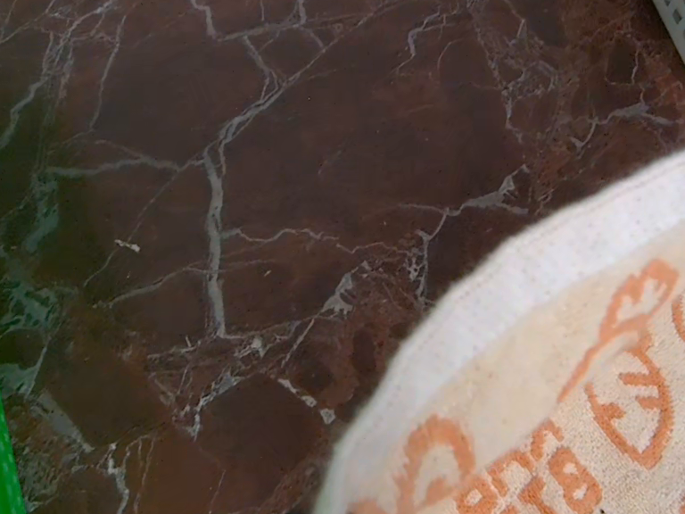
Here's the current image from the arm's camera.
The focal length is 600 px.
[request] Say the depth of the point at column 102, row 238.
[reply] 26.8 cm
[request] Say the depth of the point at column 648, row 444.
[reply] 26.3 cm
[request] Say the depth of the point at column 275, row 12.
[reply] 30.0 cm
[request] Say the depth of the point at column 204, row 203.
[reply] 27.5 cm
